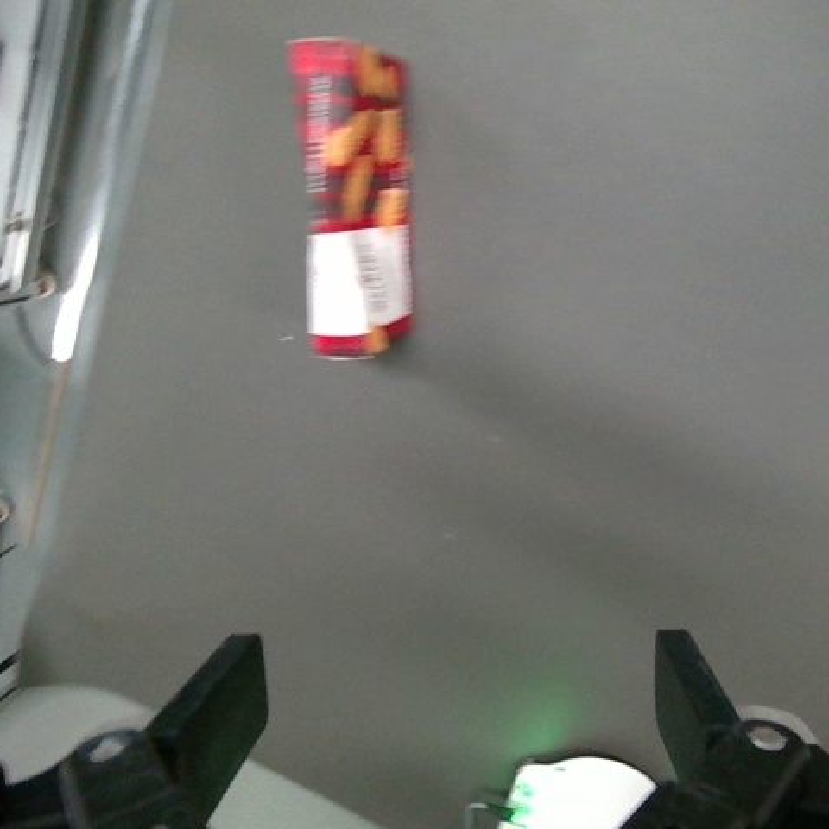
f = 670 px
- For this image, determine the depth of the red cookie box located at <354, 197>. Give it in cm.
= 48.6
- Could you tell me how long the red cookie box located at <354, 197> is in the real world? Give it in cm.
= 21.3
